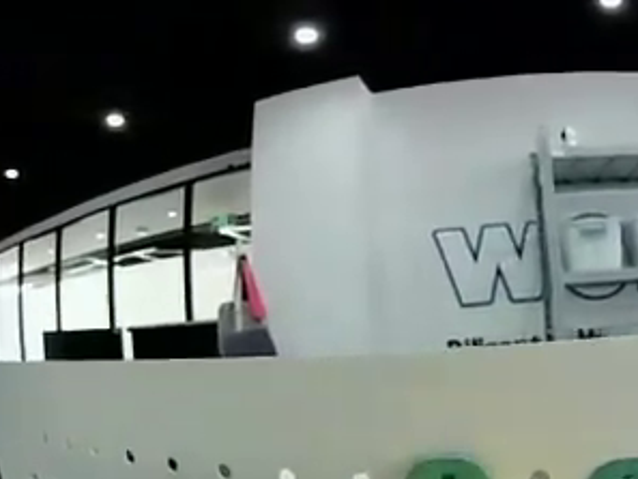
Input: Less than 6.6 m from the camera: is that where the point at column 261, row 273 is?
Output: Yes
Input: Depth to the point at column 432, row 136, please.
Output: Approx. 2.62 m
Input: Camera distance of the point at column 452, row 224?
Output: Approx. 2.48 m
Input: The point at column 301, row 288 is less than 5 m from camera, true?
Output: Yes
